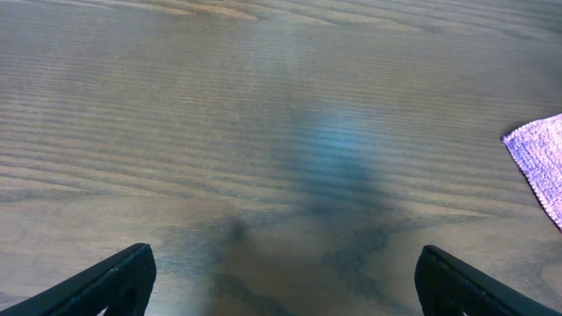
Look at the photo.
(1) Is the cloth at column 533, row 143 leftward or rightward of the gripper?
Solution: Right
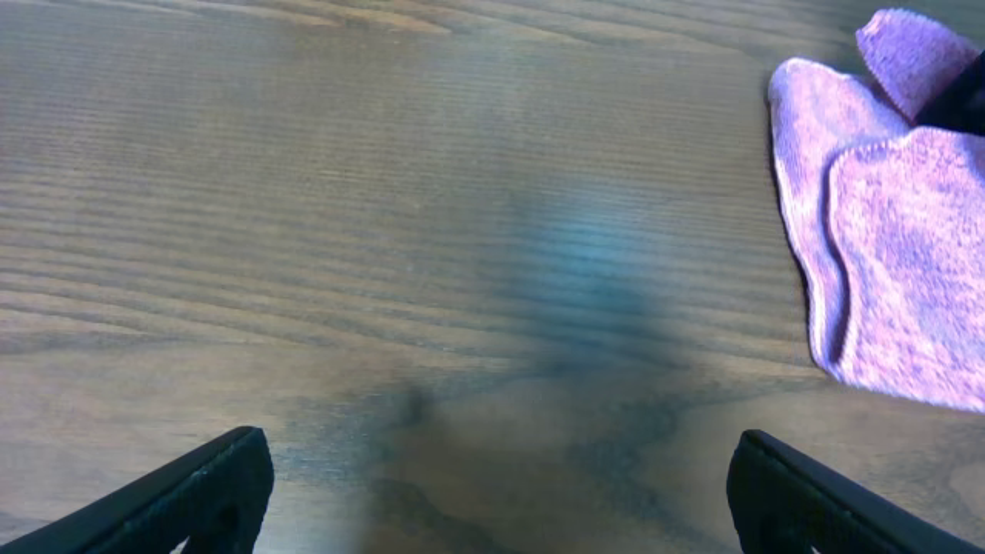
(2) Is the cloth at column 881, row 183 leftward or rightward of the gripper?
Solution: Right
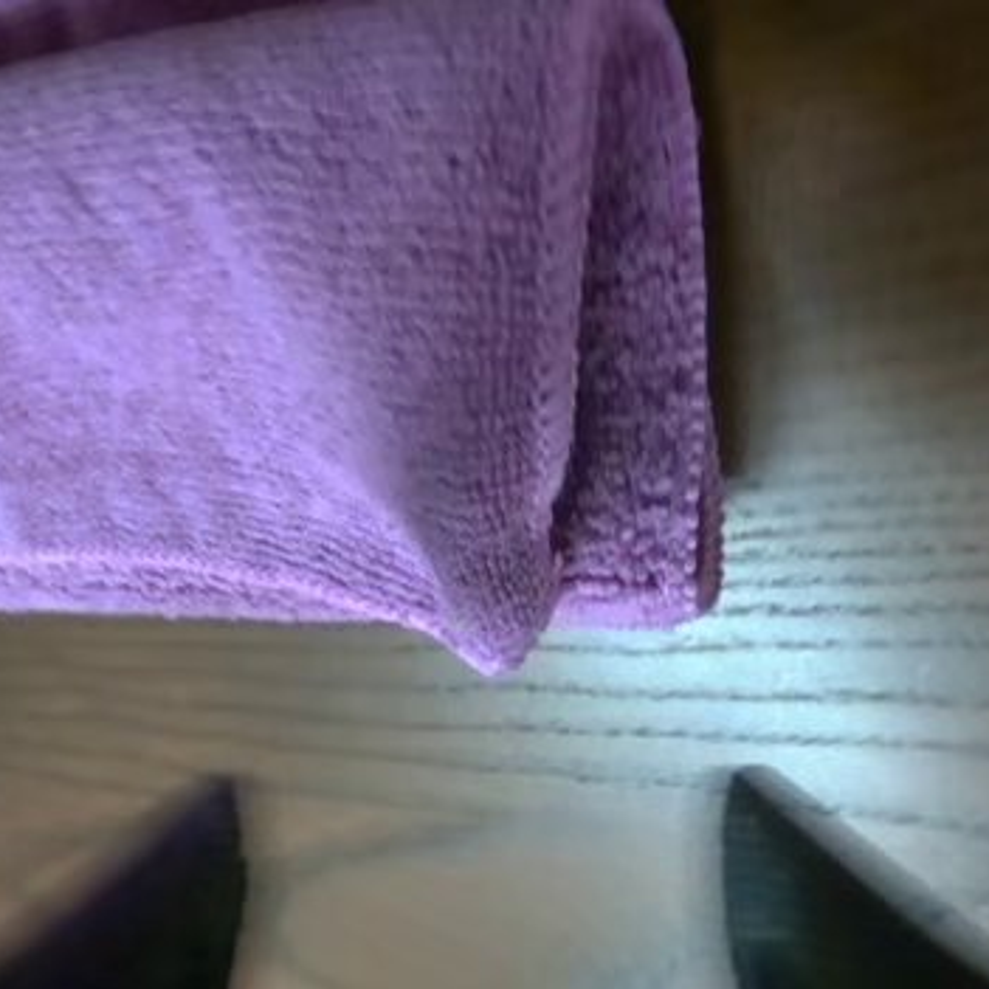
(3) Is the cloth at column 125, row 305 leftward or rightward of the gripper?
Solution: Left
